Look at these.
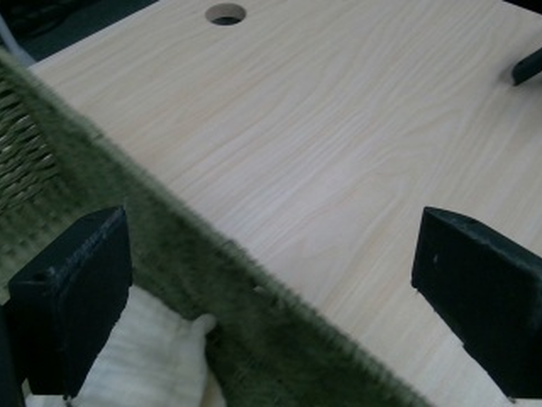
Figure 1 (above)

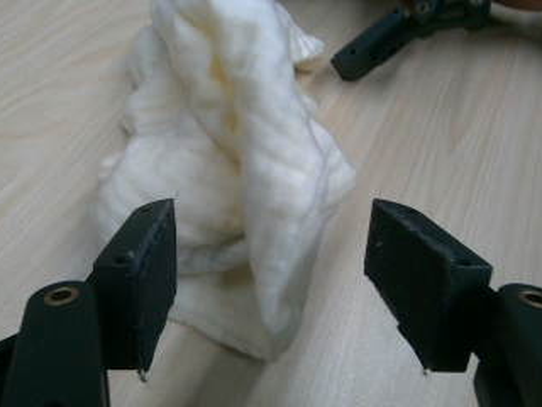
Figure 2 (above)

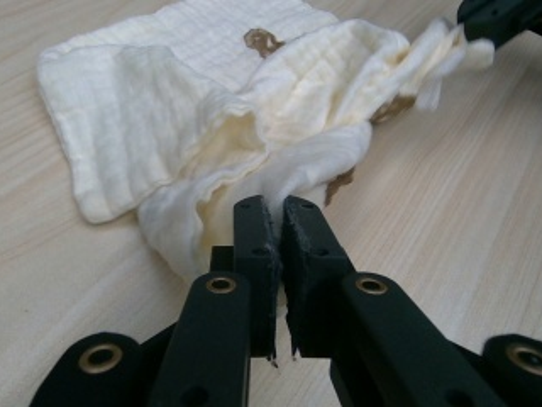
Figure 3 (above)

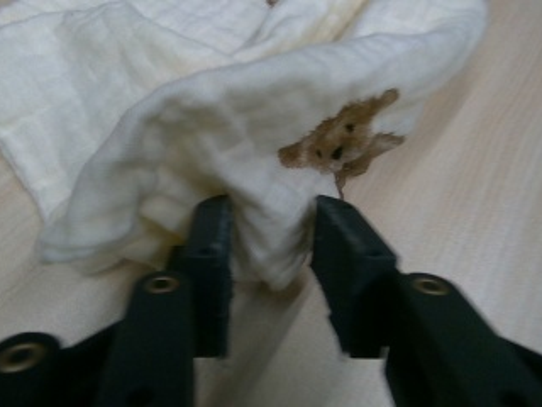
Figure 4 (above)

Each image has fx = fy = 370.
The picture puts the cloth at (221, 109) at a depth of 75 millimeters.
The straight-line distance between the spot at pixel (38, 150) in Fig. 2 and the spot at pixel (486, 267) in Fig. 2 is 164 millimeters.
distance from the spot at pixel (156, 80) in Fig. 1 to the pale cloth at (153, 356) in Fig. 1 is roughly 272 millimeters
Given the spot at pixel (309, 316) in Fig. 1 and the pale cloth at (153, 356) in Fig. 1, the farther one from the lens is the pale cloth at (153, 356) in Fig. 1.
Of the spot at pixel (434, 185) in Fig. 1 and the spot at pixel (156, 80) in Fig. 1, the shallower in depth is the spot at pixel (434, 185) in Fig. 1.
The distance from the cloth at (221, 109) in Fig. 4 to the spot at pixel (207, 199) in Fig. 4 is 23 millimeters.
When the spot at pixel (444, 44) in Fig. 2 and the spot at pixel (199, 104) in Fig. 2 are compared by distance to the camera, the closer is the spot at pixel (199, 104) in Fig. 2.
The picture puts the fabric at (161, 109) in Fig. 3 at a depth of 154 millimeters.
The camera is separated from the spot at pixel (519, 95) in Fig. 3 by 269 millimeters.
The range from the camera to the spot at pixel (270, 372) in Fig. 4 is 106 millimeters.
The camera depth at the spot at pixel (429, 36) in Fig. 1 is 426 millimeters.
